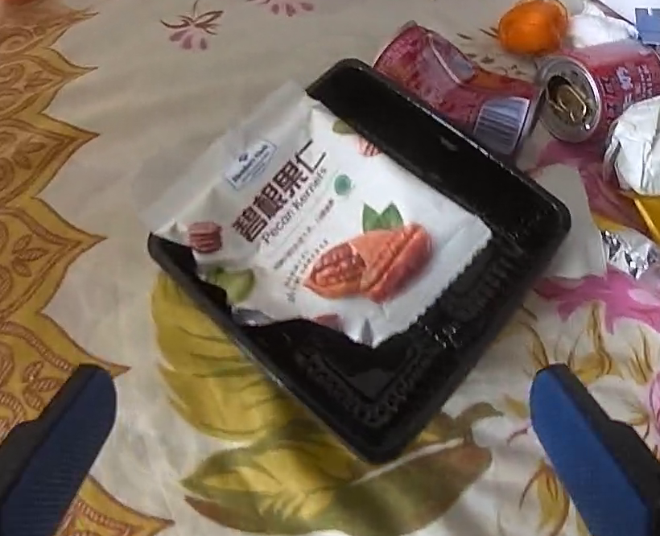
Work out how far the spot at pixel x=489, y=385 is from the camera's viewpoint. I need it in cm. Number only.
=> 18.7
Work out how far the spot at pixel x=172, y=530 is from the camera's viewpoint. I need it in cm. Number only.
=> 14.8
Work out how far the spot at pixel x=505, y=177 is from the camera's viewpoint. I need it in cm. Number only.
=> 17.3
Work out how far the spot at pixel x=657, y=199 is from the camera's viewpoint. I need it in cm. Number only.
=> 20.9
